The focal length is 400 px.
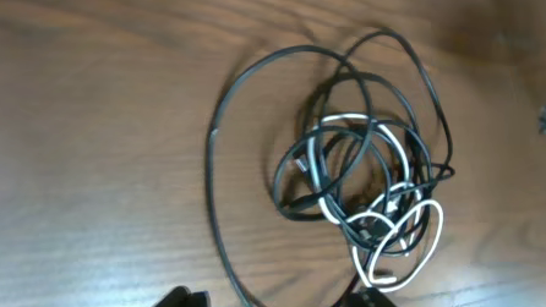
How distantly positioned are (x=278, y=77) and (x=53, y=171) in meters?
0.177

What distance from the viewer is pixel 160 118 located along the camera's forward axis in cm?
28.1

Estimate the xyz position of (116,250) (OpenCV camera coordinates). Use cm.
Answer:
(-10.6, 6.6, 26.8)

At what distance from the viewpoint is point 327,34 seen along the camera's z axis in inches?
13.65

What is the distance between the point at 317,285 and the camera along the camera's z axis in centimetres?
34.9

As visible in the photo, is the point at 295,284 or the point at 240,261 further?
the point at 295,284

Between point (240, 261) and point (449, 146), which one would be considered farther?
point (449, 146)

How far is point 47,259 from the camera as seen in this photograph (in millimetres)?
248

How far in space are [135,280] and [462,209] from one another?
35.3 centimetres

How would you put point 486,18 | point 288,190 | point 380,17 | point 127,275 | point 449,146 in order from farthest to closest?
1. point 486,18
2. point 449,146
3. point 380,17
4. point 288,190
5. point 127,275

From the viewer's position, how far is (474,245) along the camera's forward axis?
456 millimetres

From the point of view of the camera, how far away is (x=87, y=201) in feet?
0.848

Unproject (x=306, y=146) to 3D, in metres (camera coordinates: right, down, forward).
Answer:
(0.028, -0.006, 0.325)

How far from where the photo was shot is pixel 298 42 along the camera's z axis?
333 mm

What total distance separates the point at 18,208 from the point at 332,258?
0.246m

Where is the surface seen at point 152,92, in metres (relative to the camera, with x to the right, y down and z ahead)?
(-0.083, -0.042, 0.277)

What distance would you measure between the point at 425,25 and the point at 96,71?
0.315 m

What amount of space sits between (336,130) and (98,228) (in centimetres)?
19.6

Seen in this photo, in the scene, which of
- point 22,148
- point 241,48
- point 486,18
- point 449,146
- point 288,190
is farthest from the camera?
point 486,18

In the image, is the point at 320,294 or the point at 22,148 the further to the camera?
the point at 320,294

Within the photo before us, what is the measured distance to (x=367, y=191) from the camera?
0.373 metres

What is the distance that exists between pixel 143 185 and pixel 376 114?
0.722 feet

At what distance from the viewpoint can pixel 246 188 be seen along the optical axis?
0.314m
